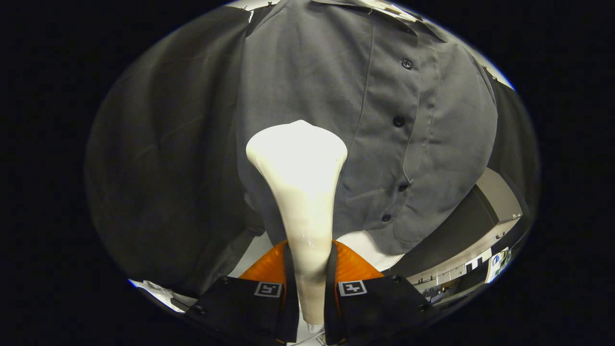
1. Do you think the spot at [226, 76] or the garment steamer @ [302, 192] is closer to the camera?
The garment steamer @ [302, 192] is in front.
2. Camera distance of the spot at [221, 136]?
Depth: 62.2 centimeters.
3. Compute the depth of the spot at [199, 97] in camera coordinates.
43.0 centimeters from the camera.
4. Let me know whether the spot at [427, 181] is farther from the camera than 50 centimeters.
no
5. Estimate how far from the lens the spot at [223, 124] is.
About 61.5 centimeters.
